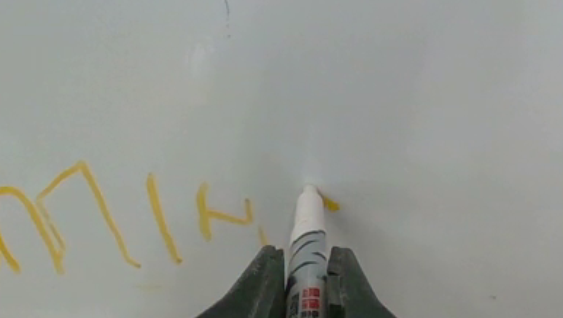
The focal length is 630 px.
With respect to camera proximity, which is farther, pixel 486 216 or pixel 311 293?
pixel 486 216

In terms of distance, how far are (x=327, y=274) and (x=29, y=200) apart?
0.11 m

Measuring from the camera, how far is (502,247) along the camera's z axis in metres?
0.20

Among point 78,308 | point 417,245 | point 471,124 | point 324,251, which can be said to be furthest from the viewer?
point 78,308

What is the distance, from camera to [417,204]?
0.633ft

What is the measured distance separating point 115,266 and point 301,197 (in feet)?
0.24

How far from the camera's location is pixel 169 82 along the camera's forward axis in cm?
18.2

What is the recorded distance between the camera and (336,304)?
0.354 feet

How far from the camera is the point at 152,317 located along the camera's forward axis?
0.729 ft

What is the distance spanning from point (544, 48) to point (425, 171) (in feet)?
0.16

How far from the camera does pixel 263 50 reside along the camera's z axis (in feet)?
0.57

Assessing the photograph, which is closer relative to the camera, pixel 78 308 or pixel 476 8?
pixel 476 8

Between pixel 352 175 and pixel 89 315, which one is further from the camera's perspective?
pixel 89 315

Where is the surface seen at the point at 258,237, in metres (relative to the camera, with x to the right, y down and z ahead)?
(-0.007, 0.025, 0.204)

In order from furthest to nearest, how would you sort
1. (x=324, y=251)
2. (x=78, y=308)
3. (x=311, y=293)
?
(x=78, y=308) → (x=324, y=251) → (x=311, y=293)

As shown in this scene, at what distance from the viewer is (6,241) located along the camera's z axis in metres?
0.21

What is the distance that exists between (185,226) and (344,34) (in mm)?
81

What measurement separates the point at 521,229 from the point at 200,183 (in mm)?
102

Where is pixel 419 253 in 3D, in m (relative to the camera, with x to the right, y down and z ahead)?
(0.045, 0.031, 0.201)

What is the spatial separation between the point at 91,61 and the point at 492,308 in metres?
0.15

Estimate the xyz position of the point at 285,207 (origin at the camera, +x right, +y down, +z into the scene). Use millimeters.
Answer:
(2, 16, 198)

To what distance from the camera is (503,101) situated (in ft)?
0.57

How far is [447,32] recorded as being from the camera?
0.17 metres
